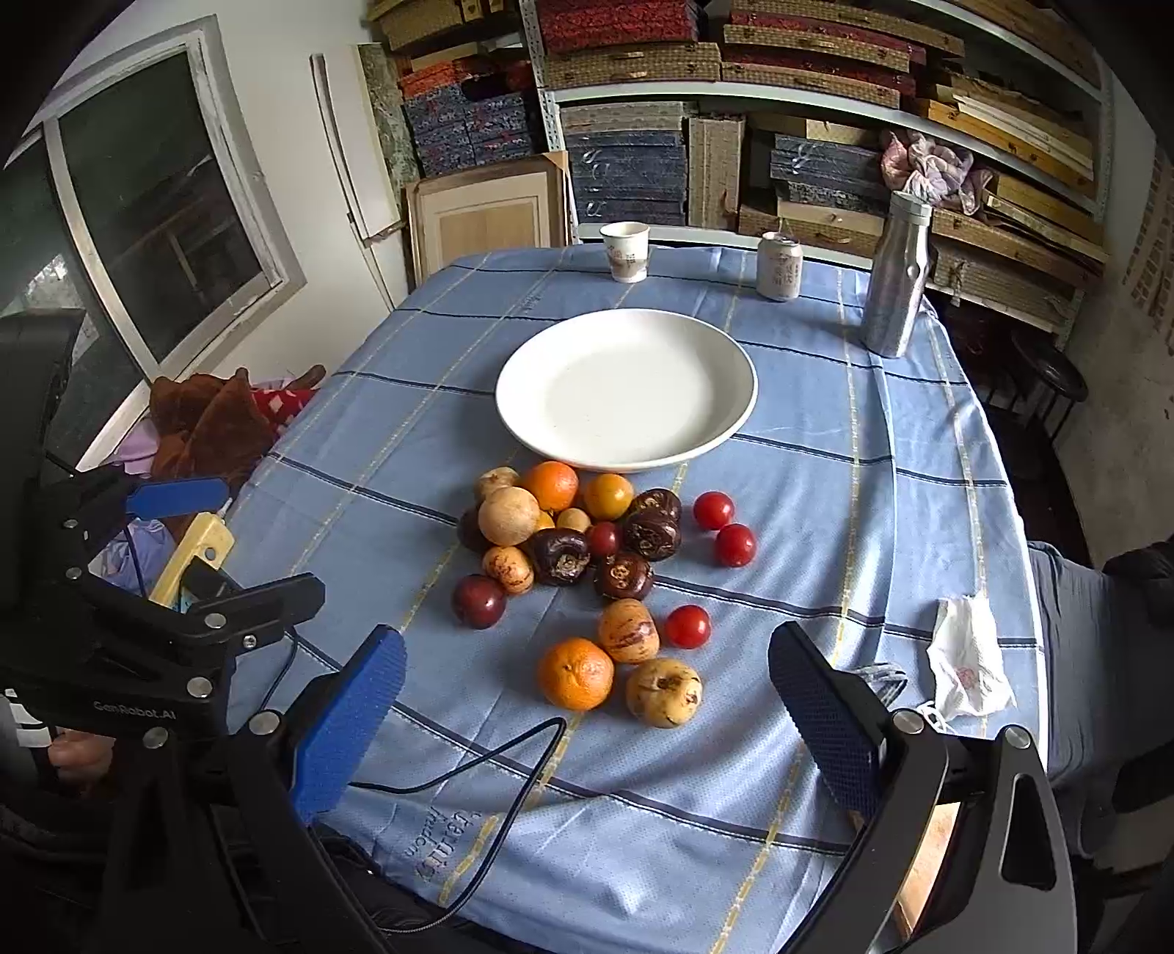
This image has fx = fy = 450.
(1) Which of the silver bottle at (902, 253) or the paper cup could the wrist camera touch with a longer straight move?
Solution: The paper cup.
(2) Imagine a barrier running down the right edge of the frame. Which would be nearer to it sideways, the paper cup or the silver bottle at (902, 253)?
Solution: The silver bottle.
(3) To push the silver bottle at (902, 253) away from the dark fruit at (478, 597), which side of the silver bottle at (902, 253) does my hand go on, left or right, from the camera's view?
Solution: Left.
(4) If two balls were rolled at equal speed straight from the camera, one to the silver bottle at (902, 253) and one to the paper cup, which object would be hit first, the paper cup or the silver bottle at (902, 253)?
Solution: The silver bottle.
